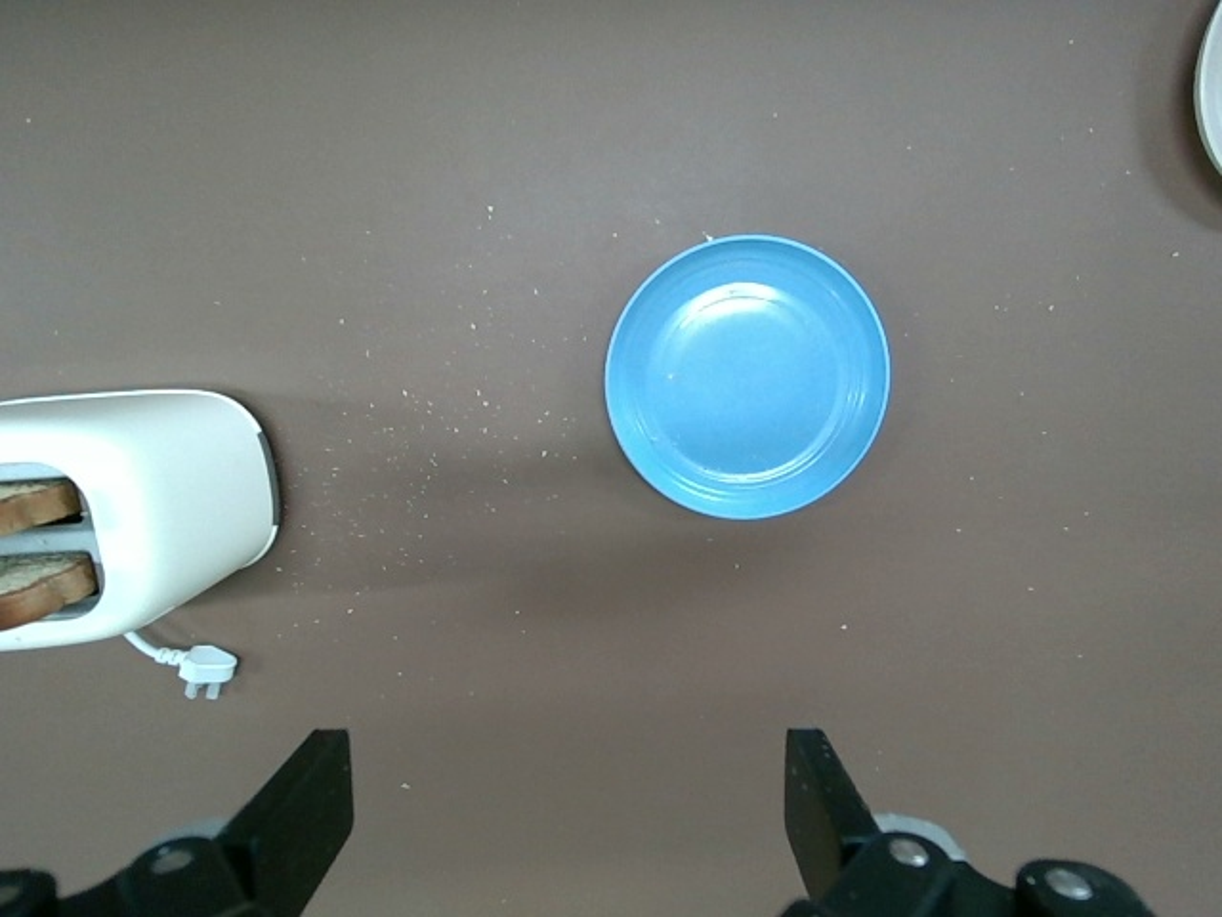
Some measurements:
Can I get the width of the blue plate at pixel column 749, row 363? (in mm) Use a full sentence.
The blue plate at pixel column 749, row 363 measures 197 millimetres across.
